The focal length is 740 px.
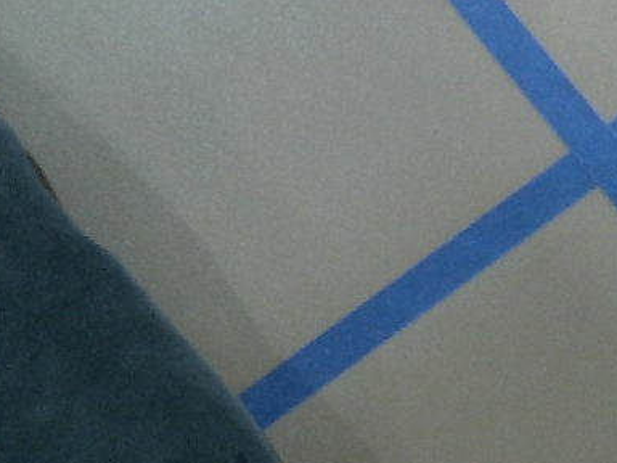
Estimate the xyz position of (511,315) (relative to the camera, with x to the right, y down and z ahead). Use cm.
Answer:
(4.6, 1.9, 16.5)

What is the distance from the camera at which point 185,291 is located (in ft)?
0.58

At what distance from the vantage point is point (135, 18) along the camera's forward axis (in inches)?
7.47

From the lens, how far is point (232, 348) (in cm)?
17.2

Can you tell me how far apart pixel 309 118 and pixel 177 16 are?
0.04m

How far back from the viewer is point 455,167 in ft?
0.57

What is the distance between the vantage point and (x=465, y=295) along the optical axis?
0.549ft

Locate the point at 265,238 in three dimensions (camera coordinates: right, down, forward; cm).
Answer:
(-1.0, 0.2, 17.6)

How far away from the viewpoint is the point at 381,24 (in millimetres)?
181

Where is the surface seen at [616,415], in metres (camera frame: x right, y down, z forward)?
(0.067, 0.040, 0.159)

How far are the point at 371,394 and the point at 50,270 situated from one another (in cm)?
8.0

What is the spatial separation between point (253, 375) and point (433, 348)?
0.04 metres

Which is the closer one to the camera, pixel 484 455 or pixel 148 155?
pixel 484 455

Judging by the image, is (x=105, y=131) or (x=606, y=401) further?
(x=105, y=131)

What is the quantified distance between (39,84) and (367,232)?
0.299 feet

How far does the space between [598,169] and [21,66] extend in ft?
0.47

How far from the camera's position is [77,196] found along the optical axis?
0.18m

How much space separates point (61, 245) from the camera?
0.17m

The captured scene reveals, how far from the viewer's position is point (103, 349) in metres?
0.17

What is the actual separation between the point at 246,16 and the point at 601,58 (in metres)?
0.09
